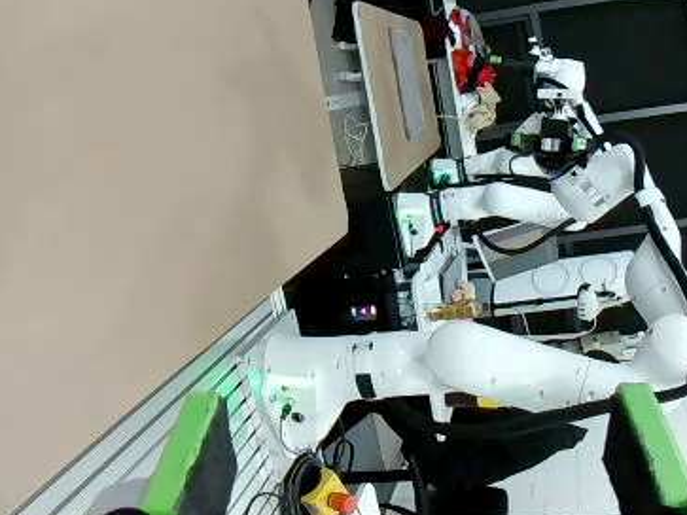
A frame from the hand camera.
Operator: In this picture, how far from the camera is the beige table at <4, 127>?
Robot: 46.7 cm or so.
Operator: Given the spot at pixel <301, 468> and the spot at pixel <70, 394>, return the one closer to the camera.
Robot: Going with the spot at pixel <70, 394>.
Operator: Which one's further back, the spot at pixel <663, 46> or the spot at pixel <80, 53>?
Robot: I think the spot at pixel <663, 46>.
Operator: depth of the spot at pixel <324, 485>
Robot: Estimated at 118.8 cm.
Operator: Estimate how far from the lens the spot at pixel <86, 430> is.
Robot: Looks like 52.1 cm.
Operator: Check whether the distance from the camera to the spot at pixel <404, 131> exceeds 580 cm.
Robot: no
